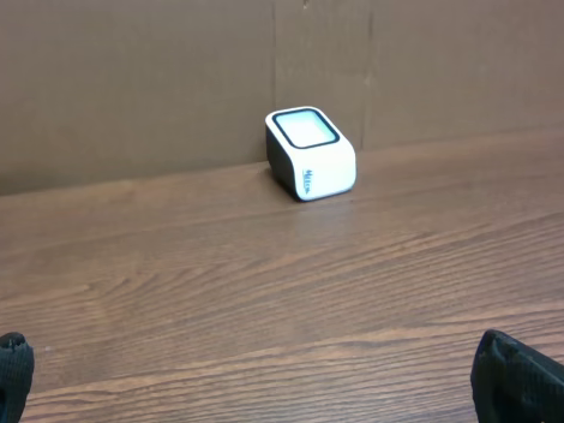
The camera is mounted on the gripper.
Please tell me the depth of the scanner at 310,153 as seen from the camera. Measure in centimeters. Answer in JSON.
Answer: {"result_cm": 48.7}
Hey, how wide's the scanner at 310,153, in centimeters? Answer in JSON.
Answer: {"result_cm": 11.5}
